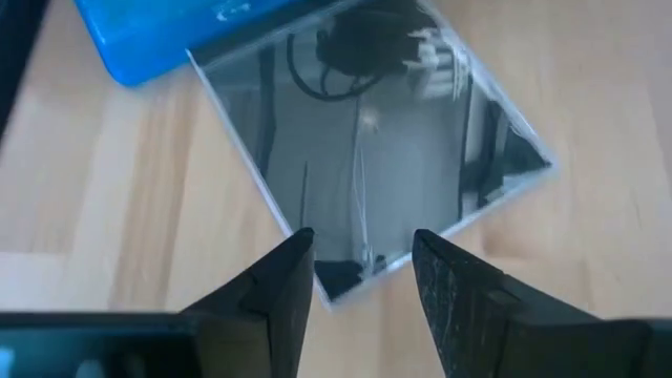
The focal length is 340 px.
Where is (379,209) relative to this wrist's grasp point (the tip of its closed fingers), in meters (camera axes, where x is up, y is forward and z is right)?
(0.009, 0.044, 0.009)

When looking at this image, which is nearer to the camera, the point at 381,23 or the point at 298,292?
the point at 298,292

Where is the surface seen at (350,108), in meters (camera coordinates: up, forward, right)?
(0.038, 0.163, 0.007)

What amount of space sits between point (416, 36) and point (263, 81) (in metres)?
0.084

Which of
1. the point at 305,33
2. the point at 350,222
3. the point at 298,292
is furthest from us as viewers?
the point at 305,33

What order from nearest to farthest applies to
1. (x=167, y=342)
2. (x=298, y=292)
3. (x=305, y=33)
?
(x=167, y=342)
(x=298, y=292)
(x=305, y=33)

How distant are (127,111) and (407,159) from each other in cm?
13.9

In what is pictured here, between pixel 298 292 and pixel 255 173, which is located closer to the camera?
pixel 298 292

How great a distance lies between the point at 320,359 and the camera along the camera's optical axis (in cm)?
13.8

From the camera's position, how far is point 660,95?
17.4 cm

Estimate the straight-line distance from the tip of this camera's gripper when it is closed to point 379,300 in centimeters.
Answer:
4.6

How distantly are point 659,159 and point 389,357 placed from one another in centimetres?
16.3

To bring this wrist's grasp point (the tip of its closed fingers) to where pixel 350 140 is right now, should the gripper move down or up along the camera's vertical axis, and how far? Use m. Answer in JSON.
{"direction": "up", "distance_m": 0.041}

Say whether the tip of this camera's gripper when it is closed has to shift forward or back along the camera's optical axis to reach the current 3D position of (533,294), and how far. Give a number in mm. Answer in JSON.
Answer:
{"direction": "back", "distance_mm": 47}

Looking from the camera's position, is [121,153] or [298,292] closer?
[298,292]

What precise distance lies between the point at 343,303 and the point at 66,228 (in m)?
0.128

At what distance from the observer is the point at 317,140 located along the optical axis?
158 millimetres

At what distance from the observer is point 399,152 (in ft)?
0.525

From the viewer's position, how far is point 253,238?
0.150 m

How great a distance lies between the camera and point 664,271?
0.490 feet

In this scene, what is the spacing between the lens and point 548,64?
178mm

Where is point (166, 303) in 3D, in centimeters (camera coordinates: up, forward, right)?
(-4.9, 14.3, -7.2)

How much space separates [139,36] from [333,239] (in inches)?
5.15

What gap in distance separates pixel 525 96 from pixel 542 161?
0.117 feet

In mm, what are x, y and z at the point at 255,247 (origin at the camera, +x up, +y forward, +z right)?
(-26, 149, -35)

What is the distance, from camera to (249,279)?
68 millimetres

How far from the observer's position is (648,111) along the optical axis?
17.1cm
